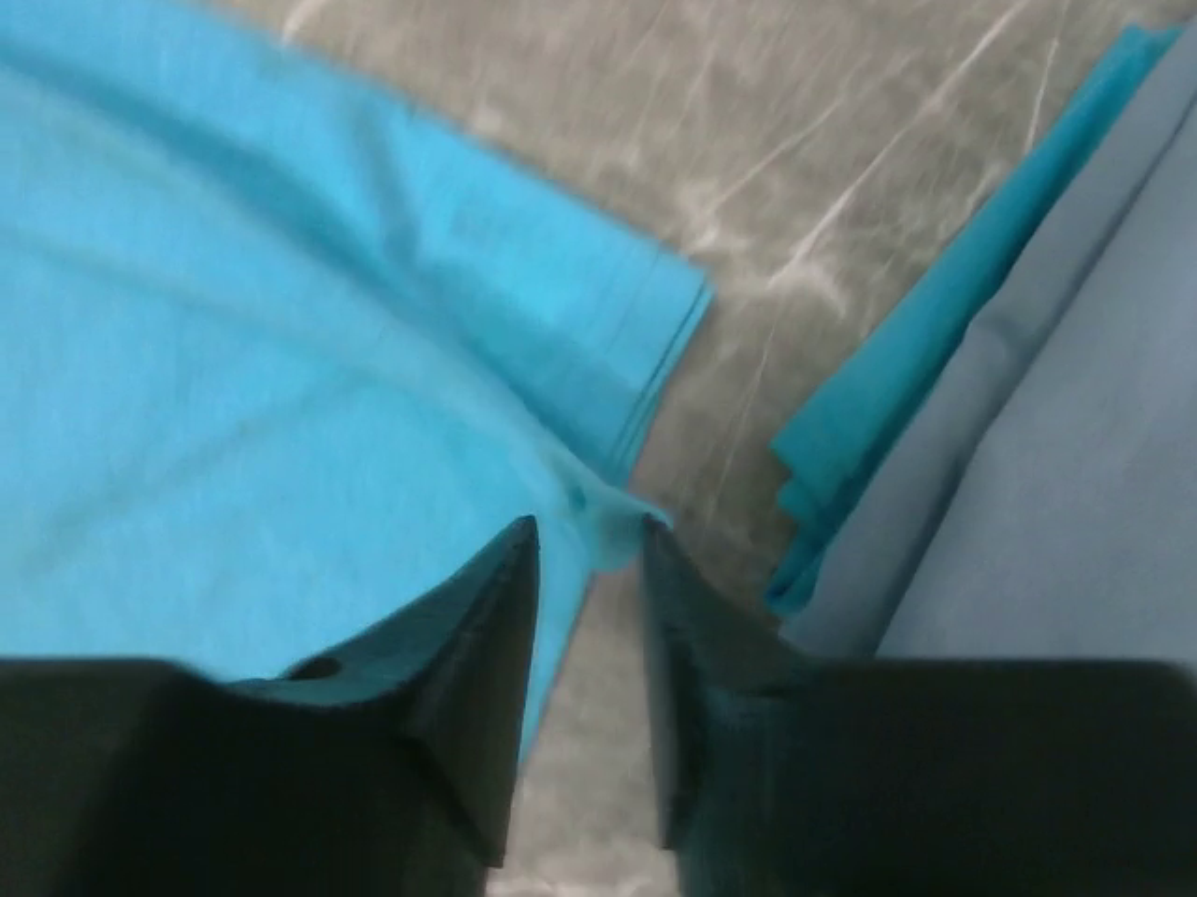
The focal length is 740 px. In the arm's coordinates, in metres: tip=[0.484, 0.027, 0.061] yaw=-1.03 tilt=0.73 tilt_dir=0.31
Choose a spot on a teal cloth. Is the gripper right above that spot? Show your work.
Teal cloth: at (842, 434)
Spot straight below the gripper: (563, 493)
Error right in the image ≈ 0.071 m
Error up in the image ≈ 0.015 m
Image right, in the arm's axes = (cos(yaw), sin(yaw)) = (cos(-1.03), sin(-1.03)) = (0.515, -0.857)
Image up, in the arm's axes = (-sin(yaw), cos(yaw)) = (0.857, 0.515)
Move = error right × image right + error up × image up = 0.071 × (0.515, -0.857) + 0.015 × (0.857, 0.515) = (0.049, -0.053) m
Target = tip + move = (0.484, 0.027) + (0.049, -0.053) = (0.533, -0.026) m
Distance to move = √(0.049² + (-0.053)²) = 0.072 m
Lined up (within 0.02 m)? 0.072 ≥ 0.02, so no
